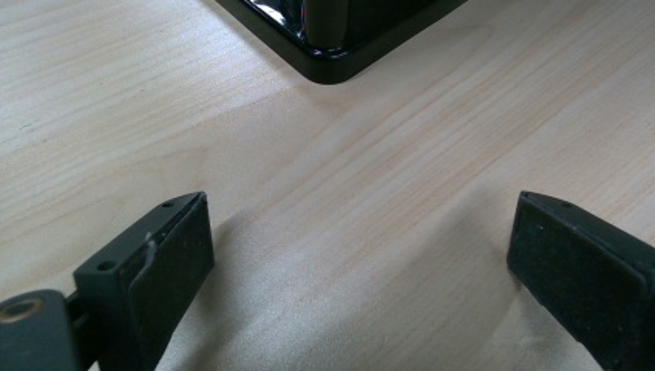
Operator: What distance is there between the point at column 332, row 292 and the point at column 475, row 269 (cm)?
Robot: about 4.3 centimetres
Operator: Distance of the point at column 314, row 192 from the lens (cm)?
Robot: about 11.0 centimetres
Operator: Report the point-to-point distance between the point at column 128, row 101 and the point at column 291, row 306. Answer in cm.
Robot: about 9.8 centimetres
